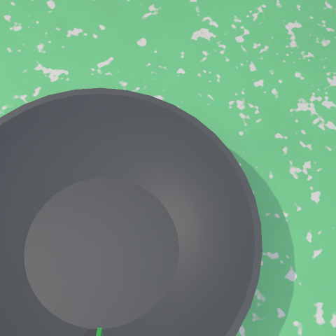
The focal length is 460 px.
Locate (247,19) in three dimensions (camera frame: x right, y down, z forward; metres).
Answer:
(0.048, -0.089, 0.272)

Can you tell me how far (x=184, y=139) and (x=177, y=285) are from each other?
6.6cm

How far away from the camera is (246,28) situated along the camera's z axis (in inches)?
10.59

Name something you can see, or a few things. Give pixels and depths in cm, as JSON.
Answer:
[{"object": "bowl", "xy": [105, 222], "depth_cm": 21.1}]

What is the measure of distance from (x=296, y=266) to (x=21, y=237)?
0.127 meters

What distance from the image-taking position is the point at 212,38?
10.39 inches

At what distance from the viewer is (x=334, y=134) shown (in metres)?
0.246

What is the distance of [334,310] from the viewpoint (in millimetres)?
208

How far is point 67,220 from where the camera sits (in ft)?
0.689

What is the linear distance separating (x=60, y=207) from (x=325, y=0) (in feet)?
0.677

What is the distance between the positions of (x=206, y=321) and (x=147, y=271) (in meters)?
0.037

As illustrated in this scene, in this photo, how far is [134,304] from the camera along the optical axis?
0.198 m

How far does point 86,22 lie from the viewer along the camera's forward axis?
26.0 centimetres

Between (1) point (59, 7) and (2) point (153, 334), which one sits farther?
(1) point (59, 7)

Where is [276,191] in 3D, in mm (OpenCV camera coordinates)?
(55, 12, 229)

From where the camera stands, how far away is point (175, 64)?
25.4 centimetres

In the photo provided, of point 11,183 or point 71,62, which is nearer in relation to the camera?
point 11,183
